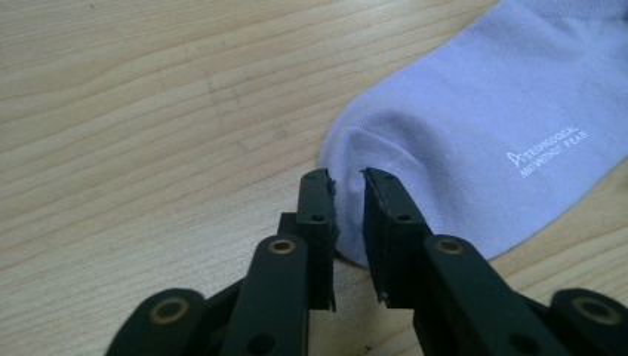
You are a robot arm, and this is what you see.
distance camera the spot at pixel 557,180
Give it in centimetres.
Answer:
12.0 centimetres
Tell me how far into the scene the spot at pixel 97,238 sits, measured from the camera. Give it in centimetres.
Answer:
10.9 centimetres
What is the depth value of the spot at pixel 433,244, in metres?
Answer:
0.069 metres
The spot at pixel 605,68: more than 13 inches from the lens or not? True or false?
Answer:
False
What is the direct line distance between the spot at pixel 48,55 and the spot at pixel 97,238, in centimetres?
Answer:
8.9 centimetres
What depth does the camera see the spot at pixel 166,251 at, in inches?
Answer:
4.2 inches
